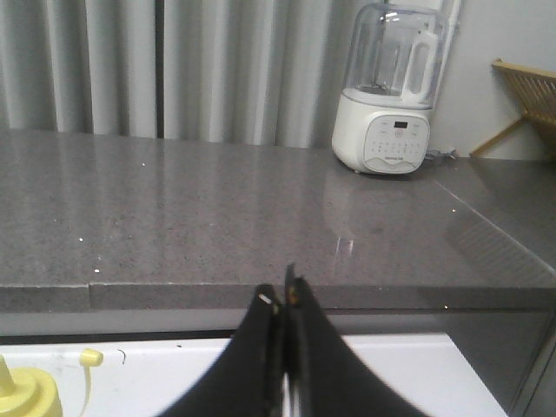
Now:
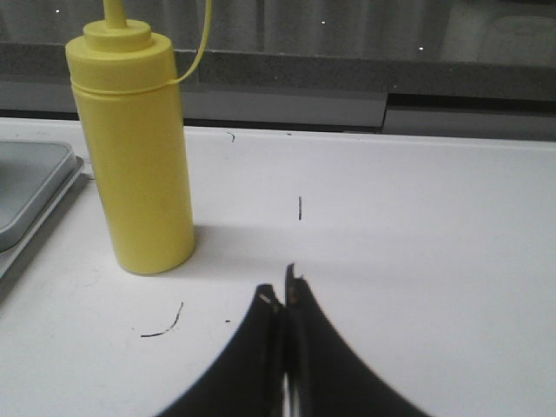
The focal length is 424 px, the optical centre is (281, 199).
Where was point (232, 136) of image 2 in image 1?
[123, 355]
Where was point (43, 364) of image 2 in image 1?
out of view
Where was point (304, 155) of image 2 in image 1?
[192, 376]
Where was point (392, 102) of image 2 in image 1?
hidden
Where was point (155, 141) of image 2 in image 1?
out of view
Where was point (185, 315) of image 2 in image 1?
out of view
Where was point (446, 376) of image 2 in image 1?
out of view
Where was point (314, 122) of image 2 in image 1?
[202, 331]
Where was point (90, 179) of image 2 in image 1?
out of view
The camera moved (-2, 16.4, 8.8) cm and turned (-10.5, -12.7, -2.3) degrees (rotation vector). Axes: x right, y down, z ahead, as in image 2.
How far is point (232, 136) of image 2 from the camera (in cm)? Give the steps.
Same point in image 1: (123, 355)
Lens distortion: small
With the camera's turn undone = (123, 355) rotated by (10.5, 12.7, 2.3) degrees = (224, 261)
Shift in y = 261 - 136 = 125 px
Pixels from centre = 261 - 199 = 62 px
Depth = (focal length × move down - pixels from centre × move ahead) / shift = (424 × 16.4 - 62 × 8.8) / 125 = (6953.6 - 545.6) / 125 = 6408 / 125 = 51.3 cm
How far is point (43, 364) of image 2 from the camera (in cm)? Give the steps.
Same point in image 1: out of view, so can't triangulate
Depth ≈ 26.1 cm
